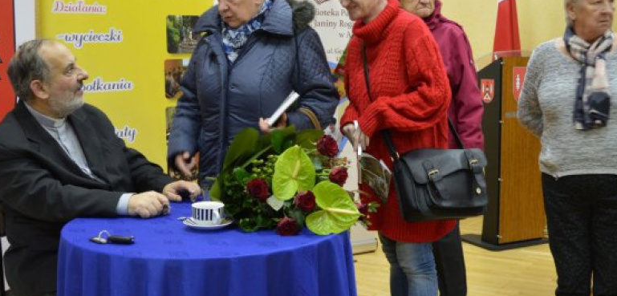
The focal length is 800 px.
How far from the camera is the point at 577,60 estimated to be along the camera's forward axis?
2.62 metres

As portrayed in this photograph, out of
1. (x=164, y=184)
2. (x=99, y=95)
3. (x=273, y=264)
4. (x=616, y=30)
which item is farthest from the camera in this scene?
(x=616, y=30)

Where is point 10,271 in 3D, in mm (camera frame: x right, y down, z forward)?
(-942, 391, 2526)

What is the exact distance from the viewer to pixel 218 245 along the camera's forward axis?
1.94m

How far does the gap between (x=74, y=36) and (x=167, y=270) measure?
74.8 inches

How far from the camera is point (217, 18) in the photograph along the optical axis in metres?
2.78

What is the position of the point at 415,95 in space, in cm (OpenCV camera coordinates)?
(33, -16, 250)

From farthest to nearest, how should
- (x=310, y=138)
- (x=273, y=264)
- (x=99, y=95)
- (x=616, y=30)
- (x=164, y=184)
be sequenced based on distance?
(x=616, y=30) > (x=99, y=95) > (x=164, y=184) > (x=310, y=138) > (x=273, y=264)

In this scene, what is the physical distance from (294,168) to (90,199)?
629 mm

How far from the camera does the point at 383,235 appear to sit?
9.02 ft

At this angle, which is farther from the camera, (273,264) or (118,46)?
(118,46)

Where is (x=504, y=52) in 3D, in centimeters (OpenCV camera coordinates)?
(130, -63, 533)

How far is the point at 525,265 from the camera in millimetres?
4617

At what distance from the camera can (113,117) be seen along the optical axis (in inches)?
143

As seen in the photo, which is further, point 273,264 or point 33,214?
point 33,214

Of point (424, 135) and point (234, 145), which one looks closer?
point (234, 145)

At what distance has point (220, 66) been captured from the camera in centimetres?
271

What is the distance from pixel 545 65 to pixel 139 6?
1898 millimetres

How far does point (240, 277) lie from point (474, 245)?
11.4 feet

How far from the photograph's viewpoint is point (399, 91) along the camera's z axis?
102 inches

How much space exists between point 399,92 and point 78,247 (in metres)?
1.13

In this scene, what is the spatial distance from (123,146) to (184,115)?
0.80ft

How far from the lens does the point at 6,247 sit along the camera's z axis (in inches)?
129
